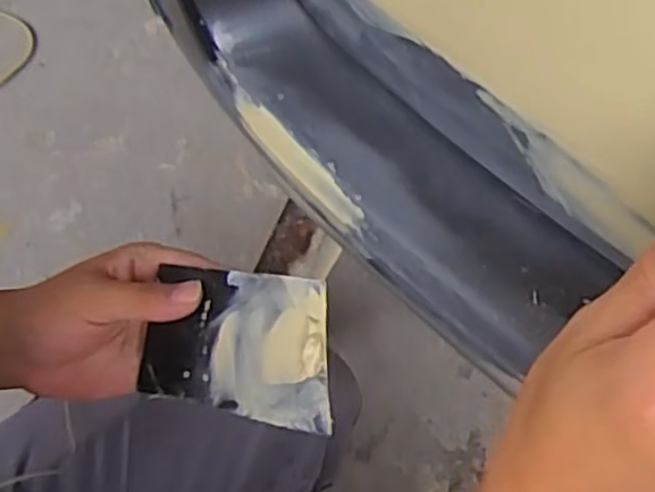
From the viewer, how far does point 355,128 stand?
1.444 feet

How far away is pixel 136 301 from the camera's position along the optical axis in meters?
0.393

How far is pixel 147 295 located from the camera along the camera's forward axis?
1.292 ft

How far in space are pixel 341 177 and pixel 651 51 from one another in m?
0.201

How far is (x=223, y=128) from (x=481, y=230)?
0.738 metres

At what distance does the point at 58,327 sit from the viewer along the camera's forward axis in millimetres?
394

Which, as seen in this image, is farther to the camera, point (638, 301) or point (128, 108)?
point (128, 108)

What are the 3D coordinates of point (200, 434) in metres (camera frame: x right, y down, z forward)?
(-0.107, 0.156, 0.648)

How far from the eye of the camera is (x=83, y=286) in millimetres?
401

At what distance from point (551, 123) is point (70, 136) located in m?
0.926

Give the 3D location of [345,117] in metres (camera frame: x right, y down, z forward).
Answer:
(0.011, -0.077, 0.442)

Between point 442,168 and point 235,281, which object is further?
point 442,168

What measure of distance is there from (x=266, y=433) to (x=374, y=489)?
0.910ft

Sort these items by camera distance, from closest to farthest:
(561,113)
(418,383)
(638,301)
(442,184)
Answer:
(638,301) < (561,113) < (442,184) < (418,383)

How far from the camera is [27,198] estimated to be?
1.075 metres

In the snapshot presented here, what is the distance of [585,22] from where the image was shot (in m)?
0.282

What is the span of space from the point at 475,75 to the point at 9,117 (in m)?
0.960

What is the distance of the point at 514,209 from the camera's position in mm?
406

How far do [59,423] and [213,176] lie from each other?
0.513 metres

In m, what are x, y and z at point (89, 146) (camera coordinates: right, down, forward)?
(-0.352, -0.148, 1.096)

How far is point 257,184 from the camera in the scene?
1.055 m

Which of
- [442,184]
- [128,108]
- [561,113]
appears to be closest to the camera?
[561,113]

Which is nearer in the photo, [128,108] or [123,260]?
[123,260]
